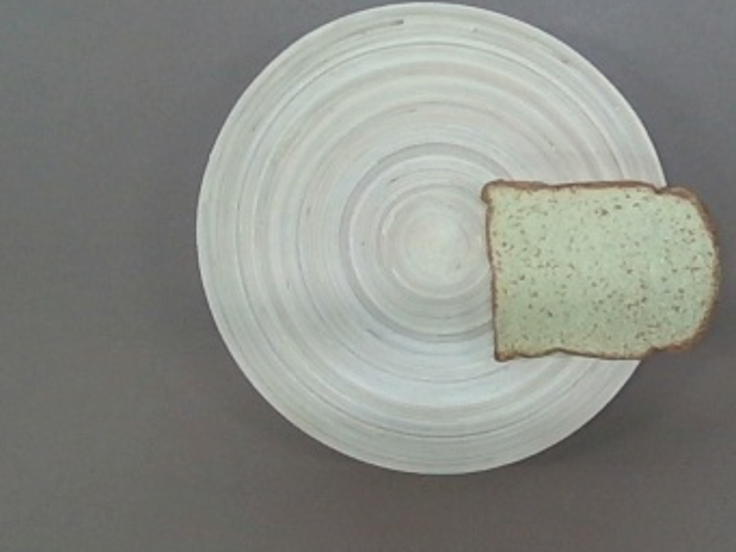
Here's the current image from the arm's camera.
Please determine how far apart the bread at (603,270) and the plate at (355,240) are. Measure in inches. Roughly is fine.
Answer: Approximately 6 inches.
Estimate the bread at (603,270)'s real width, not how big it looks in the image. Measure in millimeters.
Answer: Best guess: 141 millimeters.
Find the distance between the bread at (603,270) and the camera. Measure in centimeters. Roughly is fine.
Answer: Maybe 51 centimeters.
